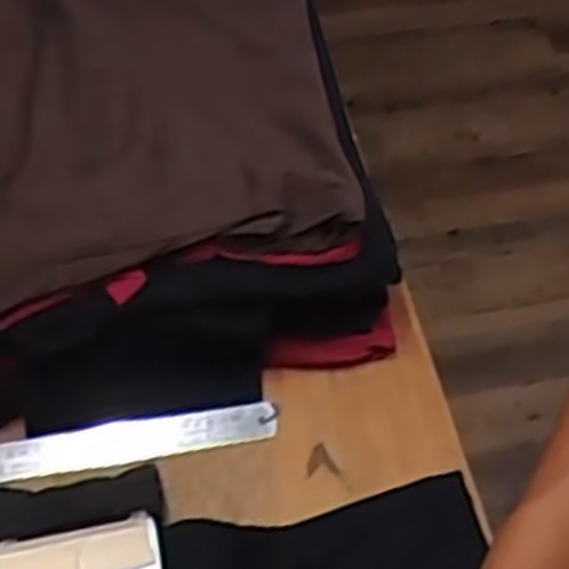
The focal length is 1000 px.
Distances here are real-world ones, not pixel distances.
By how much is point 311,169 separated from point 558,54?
159.6 cm

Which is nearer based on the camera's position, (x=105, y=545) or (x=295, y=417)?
(x=105, y=545)

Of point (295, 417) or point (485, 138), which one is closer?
point (295, 417)

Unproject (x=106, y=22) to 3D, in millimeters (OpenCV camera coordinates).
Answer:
(-168, -247, 936)

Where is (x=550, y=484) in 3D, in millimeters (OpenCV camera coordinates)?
(115, 85, 437)

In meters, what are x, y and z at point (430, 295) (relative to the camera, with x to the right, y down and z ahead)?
(0.259, 0.018, 1.778)

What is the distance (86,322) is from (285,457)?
0.182 m

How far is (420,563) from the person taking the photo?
0.744m

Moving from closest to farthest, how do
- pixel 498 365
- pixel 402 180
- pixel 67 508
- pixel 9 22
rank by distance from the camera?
1. pixel 67 508
2. pixel 9 22
3. pixel 498 365
4. pixel 402 180

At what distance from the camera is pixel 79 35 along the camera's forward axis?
927 millimetres

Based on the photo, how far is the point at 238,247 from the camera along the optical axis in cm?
75.0

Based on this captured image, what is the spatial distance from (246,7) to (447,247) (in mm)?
939

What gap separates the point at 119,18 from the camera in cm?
94.6

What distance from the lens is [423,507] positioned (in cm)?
76.0

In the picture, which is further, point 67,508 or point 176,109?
point 176,109

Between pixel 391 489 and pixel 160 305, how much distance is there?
22.0cm

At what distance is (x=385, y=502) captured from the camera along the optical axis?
2.499ft

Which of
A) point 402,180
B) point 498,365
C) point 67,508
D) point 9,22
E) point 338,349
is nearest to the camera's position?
point 67,508

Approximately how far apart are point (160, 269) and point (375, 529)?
245 mm

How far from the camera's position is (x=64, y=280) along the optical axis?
72.7 cm

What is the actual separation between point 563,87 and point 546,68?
0.228 feet

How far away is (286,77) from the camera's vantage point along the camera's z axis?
925 millimetres

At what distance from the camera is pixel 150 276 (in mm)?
742
